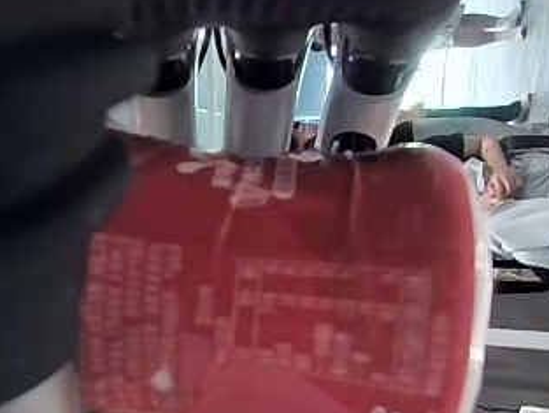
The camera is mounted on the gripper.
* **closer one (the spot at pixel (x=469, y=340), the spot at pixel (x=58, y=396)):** The spot at pixel (x=58, y=396)
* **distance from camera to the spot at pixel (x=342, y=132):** 0.142 meters
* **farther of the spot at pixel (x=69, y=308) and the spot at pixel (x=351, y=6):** The spot at pixel (x=351, y=6)
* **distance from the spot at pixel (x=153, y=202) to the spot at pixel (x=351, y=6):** 0.042 meters
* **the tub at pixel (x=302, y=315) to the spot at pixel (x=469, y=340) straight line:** 0.026 meters
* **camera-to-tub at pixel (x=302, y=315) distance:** 0.087 meters
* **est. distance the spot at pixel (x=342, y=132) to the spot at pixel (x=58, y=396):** 0.097 meters
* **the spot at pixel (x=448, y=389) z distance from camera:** 0.089 meters
